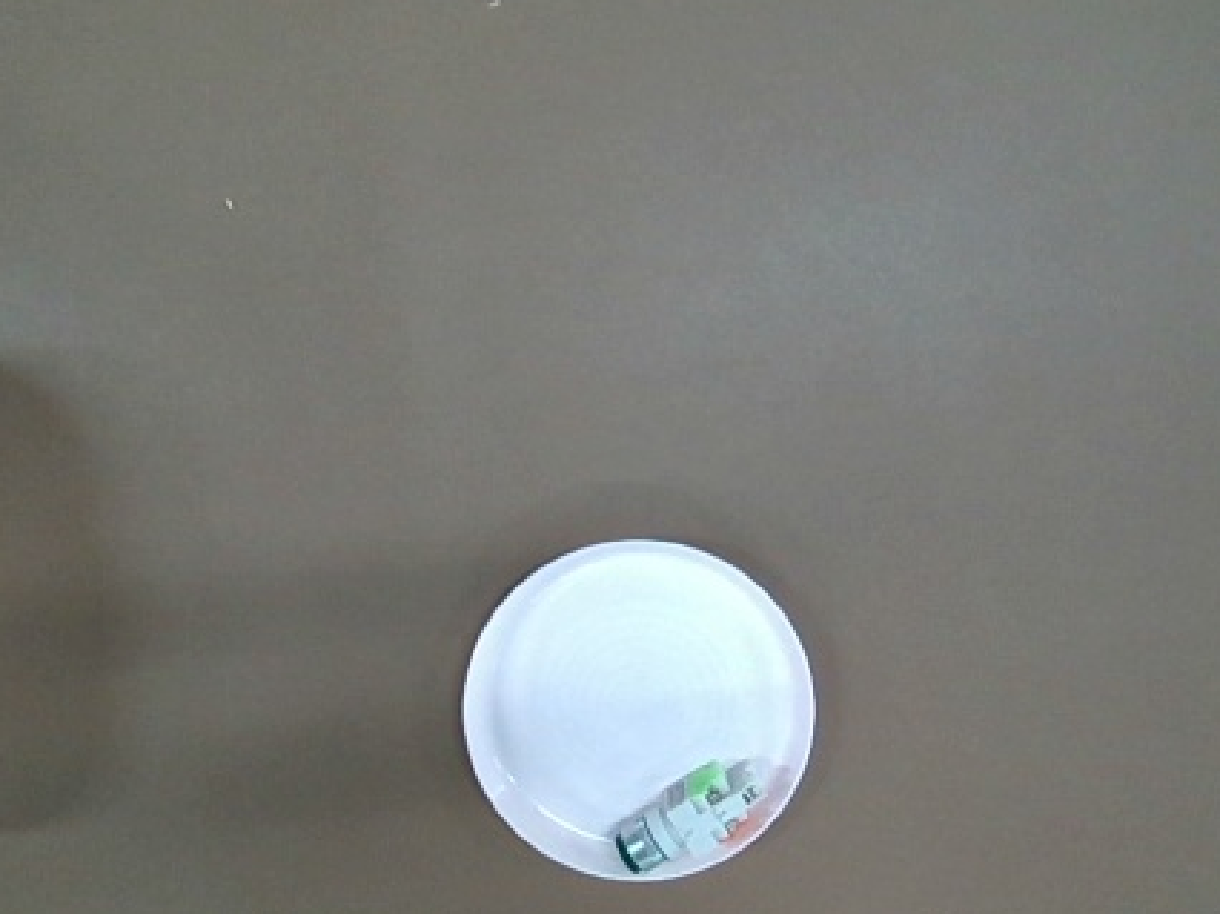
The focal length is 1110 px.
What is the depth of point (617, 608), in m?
0.588
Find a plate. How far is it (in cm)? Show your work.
Location: (608, 671)
Endpoints: (462, 710), (814, 710)
Apparent size = 814 - 462 = 352 px
True size: about 18.5 cm
Distance = focal length * true size / apparent size = 1110 * 18.5 / 352 = 58.3 cm
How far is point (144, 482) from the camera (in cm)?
58.2
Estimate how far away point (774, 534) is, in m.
0.586
